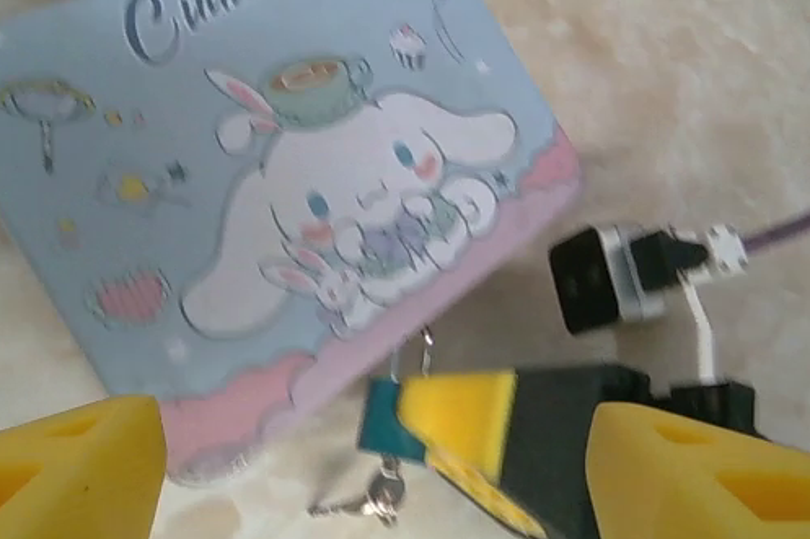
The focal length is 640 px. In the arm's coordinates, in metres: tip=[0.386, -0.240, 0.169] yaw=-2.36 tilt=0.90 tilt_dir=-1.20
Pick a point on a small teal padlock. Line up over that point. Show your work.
Small teal padlock: pixel (385, 420)
Where the gripper would land: (236, 428)
Offset right in the image ~ 0.060 m
Offset up in the image ~ 0.002 m
Image right, in the arm's axes = (cos(yaw), sin(yaw)) = (cos(-2.36), sin(-2.36)) = (-0.710, -0.704)
Image up, in the arm's axes = (-sin(yaw), cos(yaw)) = (0.704, -0.710)
Move = offset right * image right + offset up * image up = 0.060 * (-0.710, -0.704) + 0.002 * (0.704, -0.710) = (-0.041, -0.044) m
New position = tip + move = (0.386, -0.240) + (-0.041, -0.044) = (0.345, -0.284) m
Distance to move = sqrt((-0.041)**2 + (-0.044)**2) = 0.060 m
Already lined up (within 0.02 m)? 0.060 >= 0.02, so no
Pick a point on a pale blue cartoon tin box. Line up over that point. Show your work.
Pale blue cartoon tin box: pixel (269, 144)
Where the gripper would land: (236, 428)
Offset right in the image ~ 0.003 m
Offset up in the image ~ 0.077 m
Image right, in the arm's axes = (cos(yaw), sin(yaw)) = (cos(-2.36), sin(-2.36)) = (-0.710, -0.704)
Image up, in the arm's axes = (-sin(yaw), cos(yaw)) = (0.704, -0.710)
Move = offset right * image right + offset up * image up = 0.003 * (-0.710, -0.704) + 0.077 * (0.704, -0.710) = (0.052, -0.057) m
New position = tip + move = (0.386, -0.240) + (0.052, -0.057) = (0.438, -0.297) m
Distance to move = sqrt(0.052**2 + (-0.057)**2) = 0.077 m
Already lined up (within 0.02 m)? 0.077 >= 0.02, so no
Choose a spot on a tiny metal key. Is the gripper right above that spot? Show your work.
Tiny metal key: pixel (370, 497)
Where the gripper would land: (236, 428)
Offset right in the image ~ 0.074 m
Offset up in the image ~ -0.024 m
Image right, in the arm's axes = (cos(yaw), sin(yaw)) = (cos(-2.36), sin(-2.36)) = (-0.710, -0.704)
Image up, in the arm's axes = (-sin(yaw), cos(yaw)) = (0.704, -0.710)
Move = offset right * image right + offset up * image up = 0.074 * (-0.710, -0.704) + (-0.024) * (0.704, -0.710) = (-0.069, -0.035) m
New position = tip + move = (0.386, -0.240) + (-0.069, -0.035) = (0.317, -0.275) m
Distance to move = sqrt((-0.069)**2 + (-0.035)**2) = 0.077 m
Lined up (within 0.02 m)? 0.077 >= 0.02, so no
